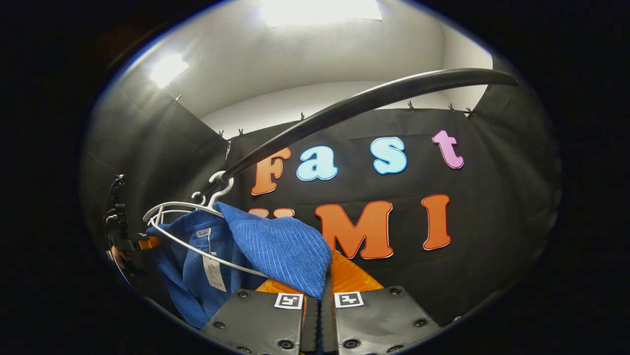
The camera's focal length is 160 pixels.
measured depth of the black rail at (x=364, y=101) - 4.6 inches.
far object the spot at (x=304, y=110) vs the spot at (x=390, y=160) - The spot at (x=304, y=110).
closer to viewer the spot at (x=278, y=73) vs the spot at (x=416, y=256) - The spot at (x=416, y=256).
